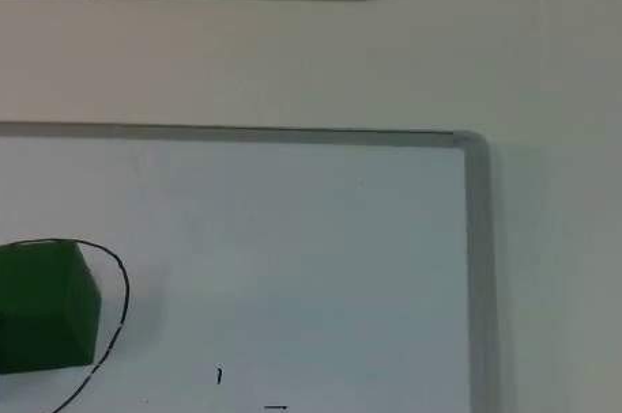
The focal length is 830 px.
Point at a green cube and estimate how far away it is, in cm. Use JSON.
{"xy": [36, 290], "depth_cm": 41.5}
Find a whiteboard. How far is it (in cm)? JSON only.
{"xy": [311, 265], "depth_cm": 49.7}
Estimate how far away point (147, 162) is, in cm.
55.4
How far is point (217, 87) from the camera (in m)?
0.615
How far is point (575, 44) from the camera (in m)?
0.652
